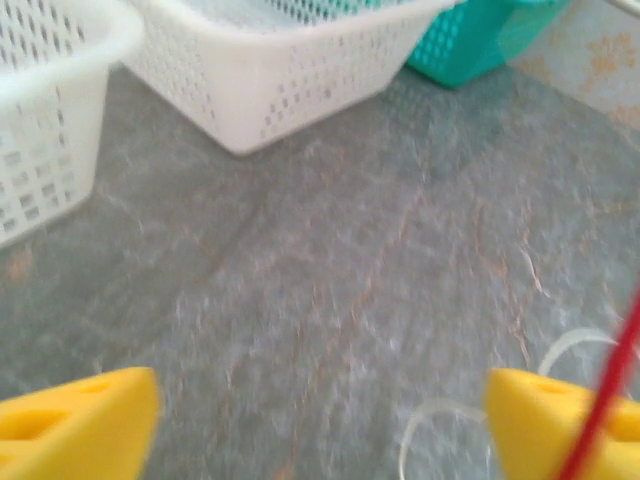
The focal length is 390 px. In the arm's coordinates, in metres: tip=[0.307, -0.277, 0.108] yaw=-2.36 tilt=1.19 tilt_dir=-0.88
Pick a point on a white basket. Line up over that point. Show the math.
White basket: pixel (61, 45)
Going straight down, the gripper lands at: (273, 473)
Error right in the picture ~ -0.131 m
Error up in the picture ~ 0.171 m
Picture right, in the arm's axes = (cos(yaw), sin(yaw)) = (cos(-2.36), sin(-2.36)) = (-0.710, -0.704)
Picture up, in the arm's axes = (-sin(yaw), cos(yaw)) = (0.704, -0.710)
Move = error right * picture right + error up * picture up = -0.131 * (-0.710, -0.704) + 0.171 * (0.704, -0.710) = (0.213, -0.029) m
New position = tip + move = (0.307, -0.277) + (0.213, -0.029) = (0.520, -0.306) m
Length of the move = sqrt(0.213**2 + (-0.029)**2) = 0.215 m
Already lined up (within 0.02 m)? 0.215 >= 0.02, so no
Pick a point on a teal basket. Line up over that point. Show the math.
Teal basket: pixel (476, 35)
Going straight down, the gripper lands at: (273, 473)
Error right in the picture ~ 0.159 m
Error up in the picture ~ 0.358 m
Picture right, in the arm's axes = (cos(yaw), sin(yaw)) = (cos(-2.36), sin(-2.36)) = (-0.710, -0.704)
Picture up, in the arm's axes = (-sin(yaw), cos(yaw)) = (0.704, -0.710)
Move = error right * picture right + error up * picture up = 0.159 * (-0.710, -0.704) + 0.358 * (0.704, -0.710) = (0.139, -0.366) m
New position = tip + move = (0.307, -0.277) + (0.139, -0.366) = (0.446, -0.643) m
Length of the move = sqrt(0.139**2 + (-0.366)**2) = 0.392 m
Already lined up (within 0.02 m)? 0.392 >= 0.02, so no
